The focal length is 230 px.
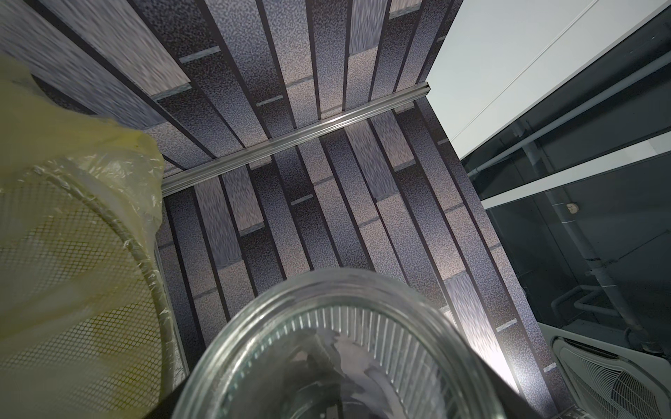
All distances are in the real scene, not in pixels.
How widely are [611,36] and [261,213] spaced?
1716 mm

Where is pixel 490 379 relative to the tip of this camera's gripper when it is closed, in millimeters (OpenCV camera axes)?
(43, -5, -28)

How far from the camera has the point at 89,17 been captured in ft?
1.035

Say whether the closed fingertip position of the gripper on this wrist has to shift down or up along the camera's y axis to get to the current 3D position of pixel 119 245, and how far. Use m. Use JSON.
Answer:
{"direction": "up", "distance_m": 0.021}

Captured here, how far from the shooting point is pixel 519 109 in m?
1.639

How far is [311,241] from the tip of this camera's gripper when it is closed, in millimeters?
627

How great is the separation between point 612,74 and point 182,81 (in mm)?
2168

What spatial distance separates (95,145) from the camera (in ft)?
0.381

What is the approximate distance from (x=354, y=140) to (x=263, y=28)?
41.3 centimetres

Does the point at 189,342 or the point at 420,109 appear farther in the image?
the point at 420,109

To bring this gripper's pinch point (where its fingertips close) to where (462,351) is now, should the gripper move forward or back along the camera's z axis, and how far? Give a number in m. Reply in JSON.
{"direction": "back", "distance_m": 0.028}

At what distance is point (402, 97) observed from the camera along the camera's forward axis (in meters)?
0.801

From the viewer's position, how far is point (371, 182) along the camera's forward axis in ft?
2.469

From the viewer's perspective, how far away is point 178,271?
701mm

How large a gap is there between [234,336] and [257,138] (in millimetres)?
718

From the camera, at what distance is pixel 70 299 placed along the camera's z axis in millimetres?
193

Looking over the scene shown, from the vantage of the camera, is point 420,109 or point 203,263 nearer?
point 203,263

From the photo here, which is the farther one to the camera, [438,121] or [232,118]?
[438,121]

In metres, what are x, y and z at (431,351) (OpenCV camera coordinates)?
(0.028, 0.041, 0.072)

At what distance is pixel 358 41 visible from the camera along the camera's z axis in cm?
54.4

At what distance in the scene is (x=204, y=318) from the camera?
0.676m

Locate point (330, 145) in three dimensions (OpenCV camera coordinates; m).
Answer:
(-0.027, -0.193, 0.775)

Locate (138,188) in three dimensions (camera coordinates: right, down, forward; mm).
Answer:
(-167, -15, 196)

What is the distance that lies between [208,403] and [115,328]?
0.684 ft

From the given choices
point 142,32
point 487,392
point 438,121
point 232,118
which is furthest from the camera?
point 438,121

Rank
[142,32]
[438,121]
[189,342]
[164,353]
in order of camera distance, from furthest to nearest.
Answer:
[438,121]
[189,342]
[142,32]
[164,353]

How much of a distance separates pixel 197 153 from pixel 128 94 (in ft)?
0.802
